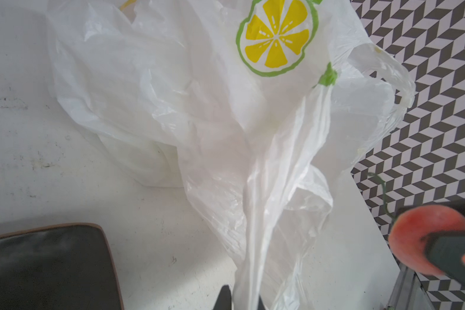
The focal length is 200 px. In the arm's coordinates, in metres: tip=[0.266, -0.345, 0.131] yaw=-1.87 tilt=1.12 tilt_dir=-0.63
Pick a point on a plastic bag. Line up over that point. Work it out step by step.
Plastic bag: pixel (219, 82)
Going straight down, the gripper lands at: (160, 303)
Offset right in the image ≈ -0.023 m (measured parallel to the ground, though from here the point appears right of the landing spot)
Offset up in the image ≈ 0.107 m
Image right, in the arm's axes = (cos(yaw), sin(yaw)) = (cos(-1.87), sin(-1.87)) = (-0.295, -0.956)
Image up, in the arm's axes = (-sin(yaw), cos(yaw)) = (0.956, -0.295)
Move = offset right × image right + offset up × image up = -0.023 × (-0.295, -0.956) + 0.107 × (0.956, -0.295) = (0.109, -0.010) m
Goal = tip + move = (0.266, -0.345) + (0.109, -0.010) = (0.375, -0.355) m
Distance to move = √(0.109² + (-0.010)²) = 0.109 m
Lined up before the move (within 0.02 m)? 0.109 ≥ 0.02, so no
